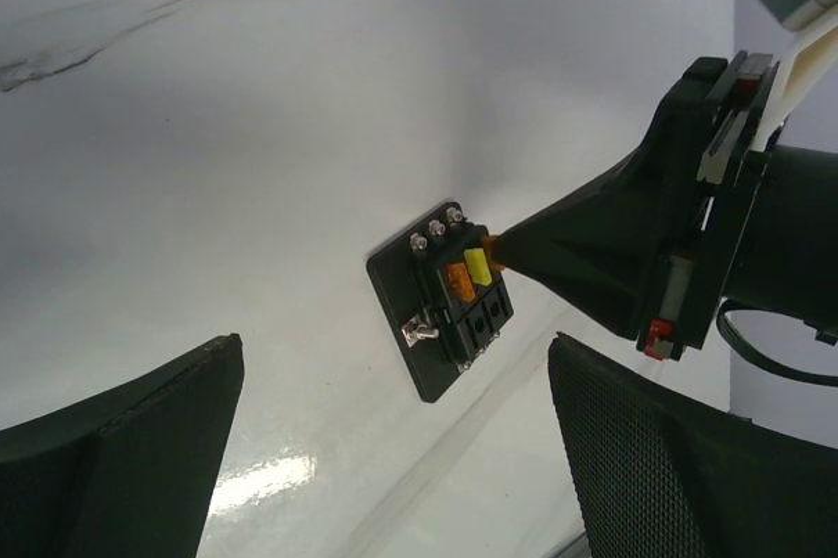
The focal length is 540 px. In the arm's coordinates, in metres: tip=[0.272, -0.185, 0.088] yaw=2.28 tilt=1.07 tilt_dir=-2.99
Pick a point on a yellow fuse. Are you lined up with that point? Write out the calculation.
Yellow fuse: pixel (475, 259)
Where the gripper would land if it went straight down: (230, 317)
Gap right in the image ≈ 0.115 m
Gap up in the image ≈ 0.022 m
Image right, in the arm's axes = (cos(yaw), sin(yaw)) = (cos(2.28), sin(2.28)) = (-0.651, 0.759)
Image up, in the arm's axes = (-sin(yaw), cos(yaw)) = (-0.759, -0.651)
Move = gap right * image right + gap up * image up = 0.115 * (-0.651, 0.759) + 0.022 * (-0.759, -0.651) = (-0.092, 0.073) m
New position = tip + move = (0.272, -0.185) + (-0.092, 0.073) = (0.180, -0.112) m
Length of the move = sqrt((-0.092)^2 + 0.073^2) = 0.117 m
Lined up (within 0.02 m)? 0.117 >= 0.02, so no
